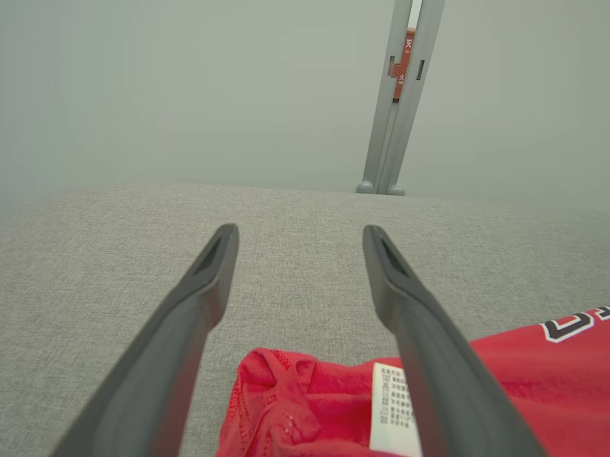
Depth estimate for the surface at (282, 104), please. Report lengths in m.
0.614 m
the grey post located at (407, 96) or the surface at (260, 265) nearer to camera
the surface at (260, 265)
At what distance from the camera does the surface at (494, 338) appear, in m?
0.214 m
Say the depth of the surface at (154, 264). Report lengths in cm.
25.4 cm
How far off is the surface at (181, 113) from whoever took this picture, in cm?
61.9 cm
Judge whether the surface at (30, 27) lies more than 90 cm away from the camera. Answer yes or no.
no
